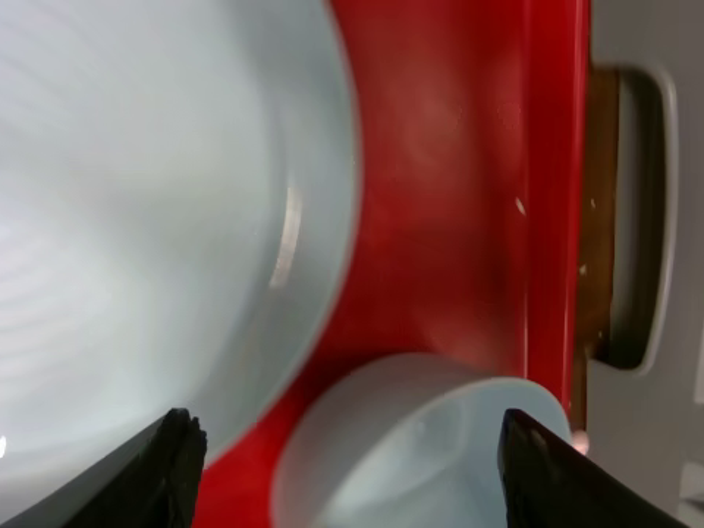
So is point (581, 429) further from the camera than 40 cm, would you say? No
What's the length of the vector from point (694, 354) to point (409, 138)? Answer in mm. I'd say 162 mm.
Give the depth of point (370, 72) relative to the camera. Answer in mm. It's about 147 mm away.
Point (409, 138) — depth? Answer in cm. 16.1 cm from the camera.
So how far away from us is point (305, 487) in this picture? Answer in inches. It's roughly 5.5 in from the lens.
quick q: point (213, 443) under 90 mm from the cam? No
